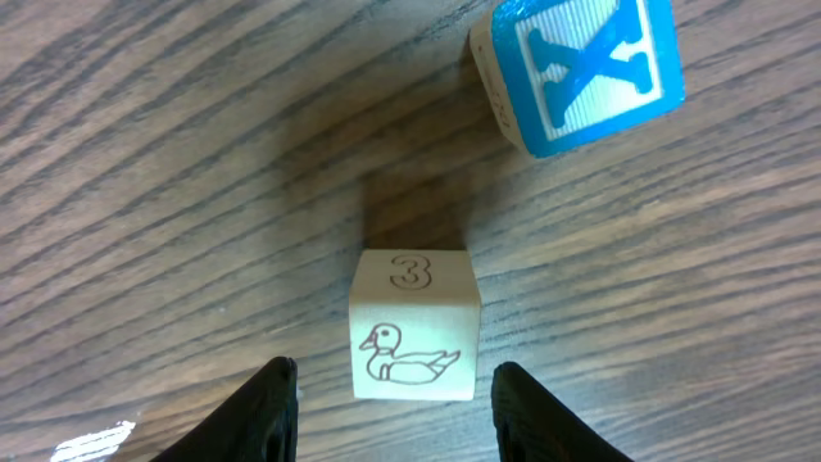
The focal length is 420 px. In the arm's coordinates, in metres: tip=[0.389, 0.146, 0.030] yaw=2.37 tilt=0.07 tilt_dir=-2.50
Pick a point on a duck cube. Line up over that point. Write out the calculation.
Duck cube: pixel (414, 290)
Spot straight below the gripper: (406, 367)
Offset right in the image ≈ 0.003 m
Offset up in the image ≈ 0.018 m
Image right, in the arm's axes = (cos(yaw), sin(yaw)) = (cos(2.37), sin(2.37)) = (-0.717, 0.697)
Image up, in the arm's axes = (-sin(yaw), cos(yaw)) = (-0.697, -0.717)
Move = offset right × image right + offset up × image up = 0.003 × (-0.717, 0.697) + 0.018 × (-0.697, -0.717) = (-0.015, -0.011) m
New position = tip + move = (0.389, 0.146) + (-0.015, -0.011) = (0.374, 0.135) m
Length of the move = √((-0.015)² + (-0.011)²) = 0.019 m
Lined up already (within 0.02 m)? 0.019 < 0.02, so yes
